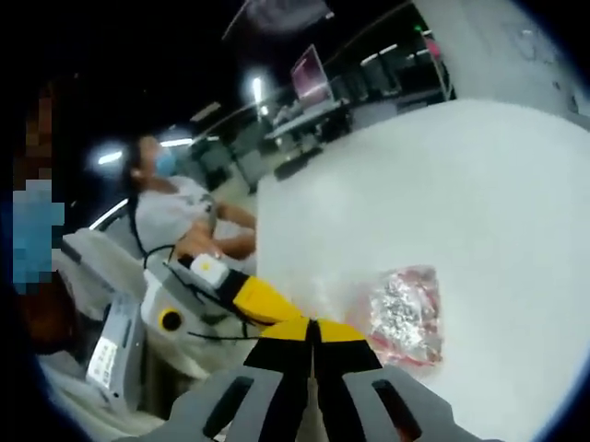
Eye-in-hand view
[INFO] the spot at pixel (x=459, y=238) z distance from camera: 15.2 centimetres
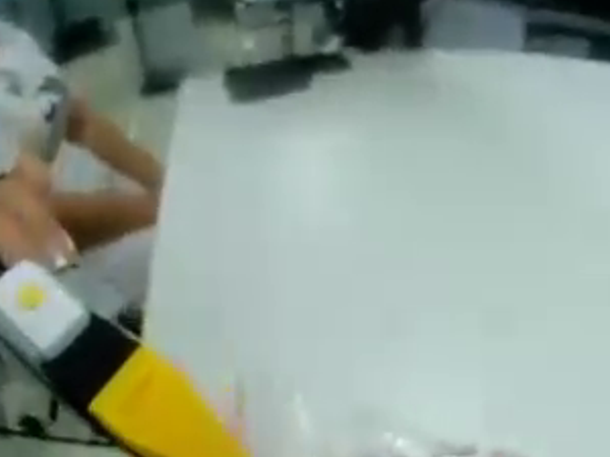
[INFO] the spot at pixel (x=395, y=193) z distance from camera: 28.0 centimetres
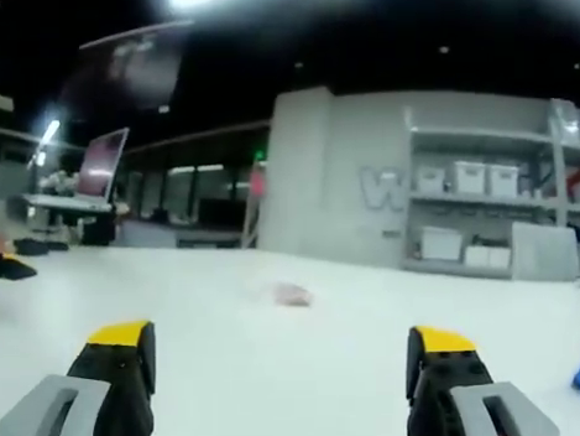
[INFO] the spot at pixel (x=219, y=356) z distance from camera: 24.1 centimetres
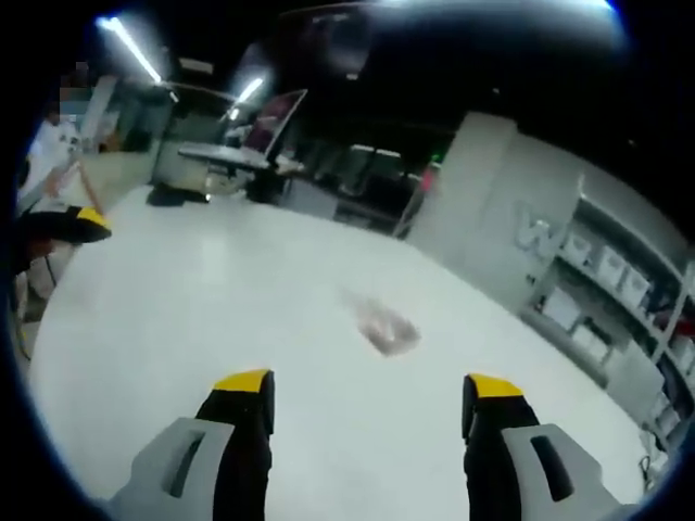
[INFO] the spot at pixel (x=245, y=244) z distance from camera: 37.6 centimetres
